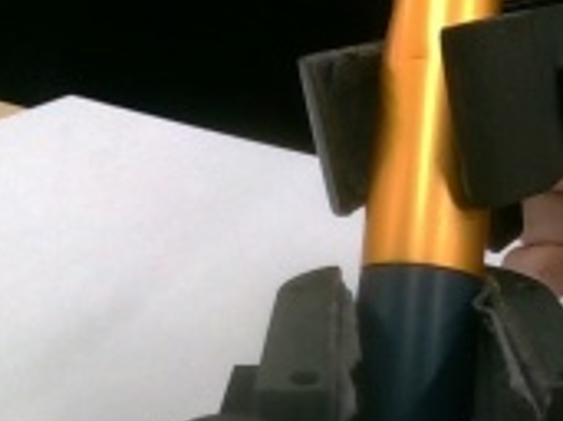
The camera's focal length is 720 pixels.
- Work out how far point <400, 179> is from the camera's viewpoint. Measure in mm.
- 88 millimeters
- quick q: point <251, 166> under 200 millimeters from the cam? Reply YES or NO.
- NO
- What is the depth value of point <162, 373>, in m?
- 0.30 meters
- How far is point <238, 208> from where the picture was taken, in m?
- 0.45 meters
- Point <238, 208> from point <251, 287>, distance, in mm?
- 96 millimeters
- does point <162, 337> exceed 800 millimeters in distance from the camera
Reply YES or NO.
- NO
